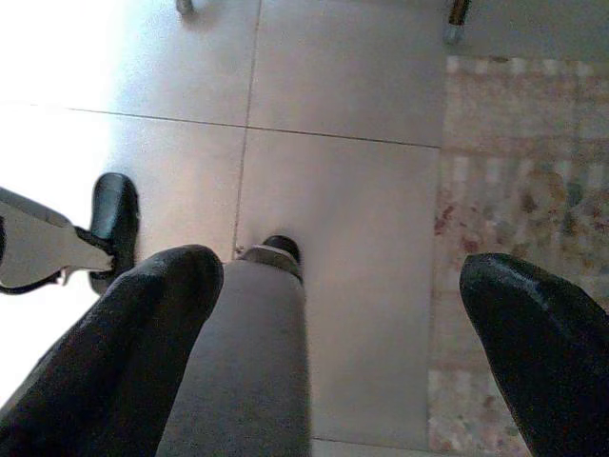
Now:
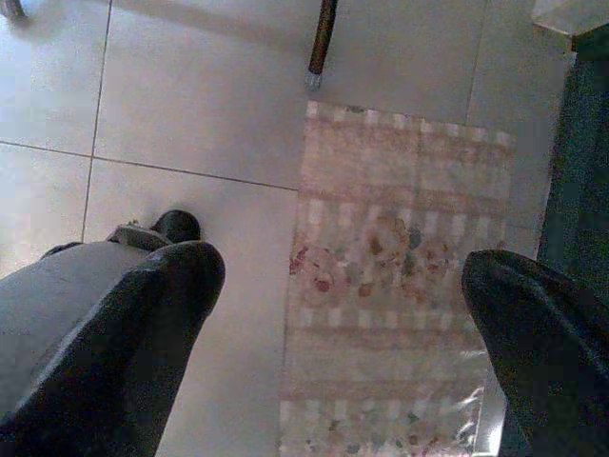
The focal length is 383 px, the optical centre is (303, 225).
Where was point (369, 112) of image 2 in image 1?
[515, 61]
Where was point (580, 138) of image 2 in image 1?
out of view
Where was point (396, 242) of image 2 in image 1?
[553, 198]
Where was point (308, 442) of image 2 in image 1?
[461, 417]
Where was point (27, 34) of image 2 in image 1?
[194, 27]
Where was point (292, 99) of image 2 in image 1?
[431, 55]
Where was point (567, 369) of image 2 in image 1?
on the gripper
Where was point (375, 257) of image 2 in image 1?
[529, 215]
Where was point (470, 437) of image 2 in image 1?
out of view
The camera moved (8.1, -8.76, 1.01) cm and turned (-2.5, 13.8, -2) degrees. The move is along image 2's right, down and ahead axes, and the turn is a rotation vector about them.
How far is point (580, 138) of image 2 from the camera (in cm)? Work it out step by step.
Same point in image 1: out of view, so can't triangulate
Depth by eye: about 68.0 cm
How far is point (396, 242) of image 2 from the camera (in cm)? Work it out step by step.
Same point in image 1: (553, 198)
Lens distortion: small
Without the rotation = (553, 198) rotated by (2.5, -13.8, 2) degrees = (439, 191)
Parallax in y = 191 - 242 = -51 px
Pixels from centre = 191 - 225 = -34 px
Depth = (focal length * move down - pixels from centre * move ahead) / parallax = (383 * (-8.76) - (-34) * 1.01) / (-51) = (-3355.08 - (-34.34)) / (-51) = -3320.74 / (-51) = 65.1 cm
